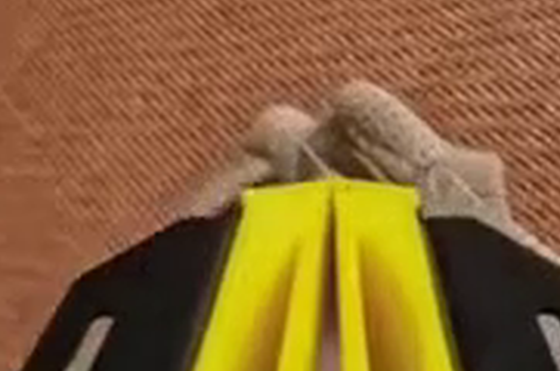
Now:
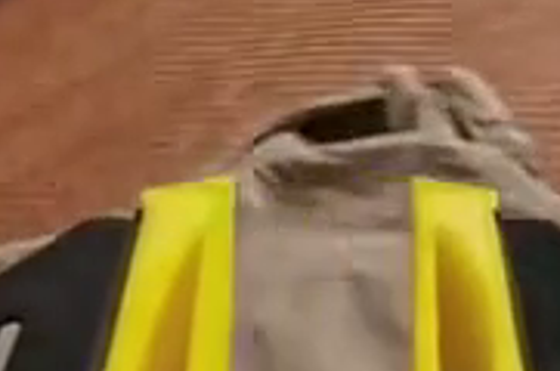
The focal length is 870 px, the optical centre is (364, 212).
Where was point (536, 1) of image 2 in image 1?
out of view
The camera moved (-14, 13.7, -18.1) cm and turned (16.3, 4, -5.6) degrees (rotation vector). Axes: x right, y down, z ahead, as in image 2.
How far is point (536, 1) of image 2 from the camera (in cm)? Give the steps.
In image 1: out of view, so can't triangulate
Estimated depth ≈ 59.9 cm
